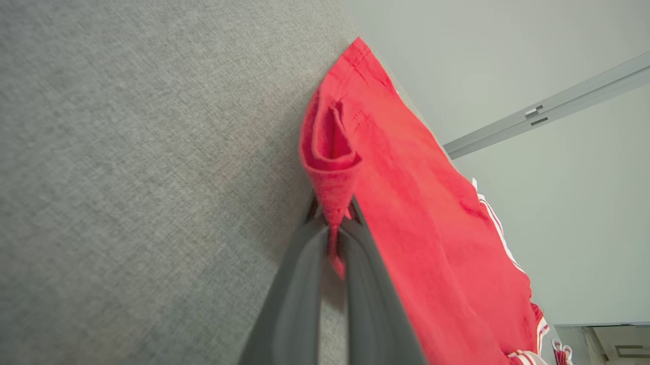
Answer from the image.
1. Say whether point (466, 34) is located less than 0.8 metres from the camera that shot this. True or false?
True
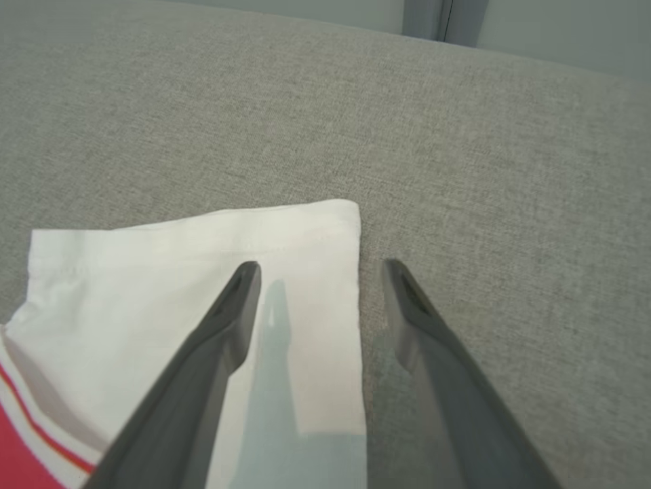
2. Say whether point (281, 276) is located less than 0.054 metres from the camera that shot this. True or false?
False
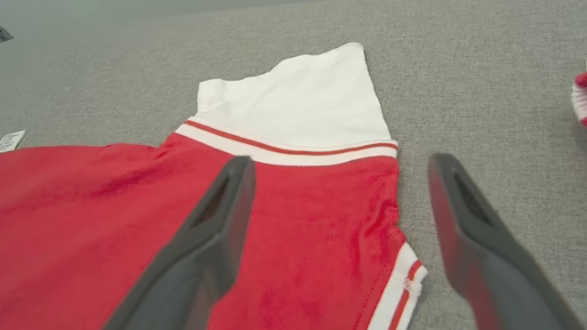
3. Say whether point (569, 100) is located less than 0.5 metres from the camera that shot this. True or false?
True
